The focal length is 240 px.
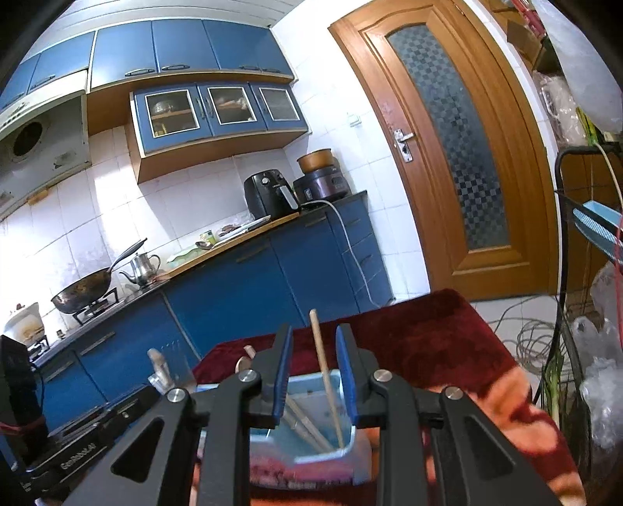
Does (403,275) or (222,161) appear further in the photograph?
(403,275)

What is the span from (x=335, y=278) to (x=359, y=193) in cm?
55.6

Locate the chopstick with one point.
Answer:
(324, 374)

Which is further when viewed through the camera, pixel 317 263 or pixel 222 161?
pixel 222 161

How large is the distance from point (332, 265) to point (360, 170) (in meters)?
0.658

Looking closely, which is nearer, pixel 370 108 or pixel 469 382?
pixel 469 382

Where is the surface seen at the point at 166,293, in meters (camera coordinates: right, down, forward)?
(-0.467, 0.073, 0.661)

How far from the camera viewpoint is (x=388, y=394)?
0.066 m

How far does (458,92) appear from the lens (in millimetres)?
758

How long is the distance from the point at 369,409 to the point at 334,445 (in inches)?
7.72

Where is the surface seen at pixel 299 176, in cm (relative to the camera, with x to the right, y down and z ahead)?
(-9.9, -71.2, 171.3)

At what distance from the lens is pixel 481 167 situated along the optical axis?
2.888 feet

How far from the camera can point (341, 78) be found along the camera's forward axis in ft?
3.669

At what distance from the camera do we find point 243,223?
1.212 m

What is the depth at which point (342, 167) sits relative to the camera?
1457 millimetres

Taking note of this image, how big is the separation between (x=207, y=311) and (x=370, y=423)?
79.4 cm

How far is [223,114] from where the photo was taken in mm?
1008

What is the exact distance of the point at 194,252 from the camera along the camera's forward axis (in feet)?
3.542
